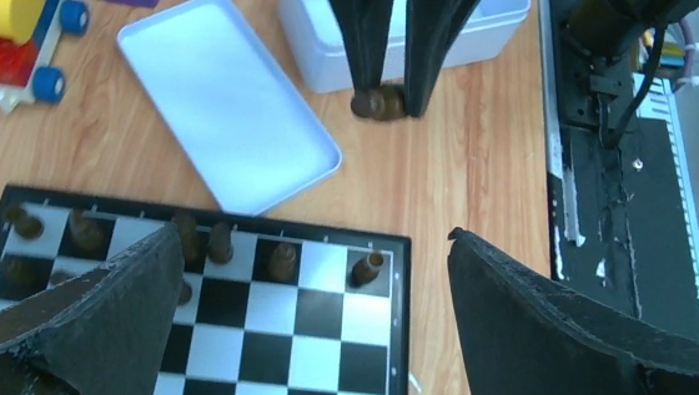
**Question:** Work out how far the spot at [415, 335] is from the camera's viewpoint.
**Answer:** 38.4 centimetres or so.

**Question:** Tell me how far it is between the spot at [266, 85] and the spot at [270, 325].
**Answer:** Just about 19.3 centimetres.

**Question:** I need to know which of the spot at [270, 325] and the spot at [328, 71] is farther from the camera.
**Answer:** The spot at [328, 71] is the more distant one.

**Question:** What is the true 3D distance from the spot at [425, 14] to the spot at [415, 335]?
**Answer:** roughly 25.8 centimetres

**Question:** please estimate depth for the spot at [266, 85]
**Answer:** I'd estimate 43.2 centimetres.

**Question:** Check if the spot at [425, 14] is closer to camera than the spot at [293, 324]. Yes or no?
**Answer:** yes

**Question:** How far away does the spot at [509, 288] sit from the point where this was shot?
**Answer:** 10.5 centimetres from the camera.

